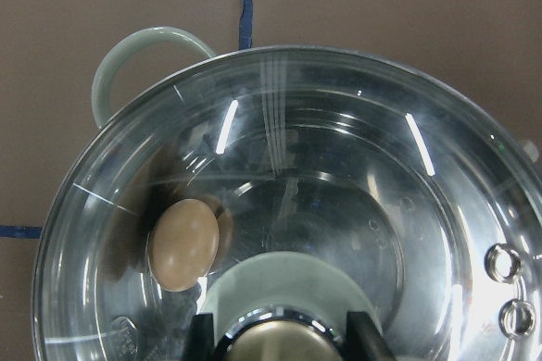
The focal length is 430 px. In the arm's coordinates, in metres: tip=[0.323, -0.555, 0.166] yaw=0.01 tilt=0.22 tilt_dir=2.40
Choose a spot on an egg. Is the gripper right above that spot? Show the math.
Egg: at (184, 237)
Where the gripper would land: (279, 336)
Offset right in the image ≈ -0.066 m
Offset up in the image ≈ 0.029 m
Image right, in the arm's axes = (cos(yaw), sin(yaw)) = (cos(0.01), sin(0.01)) = (1.000, 0.010)
Image up, in the arm's axes = (-sin(yaw), cos(yaw)) = (-0.010, 1.000)
Move = offset right * image right + offset up * image up = -0.066 * (1.000, 0.010) + 0.029 * (-0.010, 1.000) = (-0.066, 0.028) m
Goal = tip + move = (0.323, -0.555) + (-0.066, 0.028) = (0.257, -0.527) m
Distance to move = sqrt((-0.066)^2 + 0.028^2) = 0.072 m
Lined up (within 0.02 m)? 0.072 >= 0.02, so no
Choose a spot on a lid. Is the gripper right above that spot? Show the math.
Lid: at (233, 130)
Where the gripper would land: (279, 336)
Offset right in the image ≈ -0.030 m
Offset up in the image ≈ 0.089 m
Image right, in the arm's axes = (cos(yaw), sin(yaw)) = (cos(0.01), sin(0.01)) = (1.000, 0.010)
Image up, in the arm's axes = (-sin(yaw), cos(yaw)) = (-0.010, 1.000)
Move = offset right * image right + offset up * image up = -0.030 * (1.000, 0.010) + 0.089 * (-0.010, 1.000) = (-0.031, 0.089) m
Goal = tip + move = (0.323, -0.555) + (-0.031, 0.089) = (0.292, -0.466) m
Distance to move = sqrt((-0.031)^2 + 0.089^2) = 0.094 m
Lined up (within 0.02 m)? 0.094 >= 0.02, so no
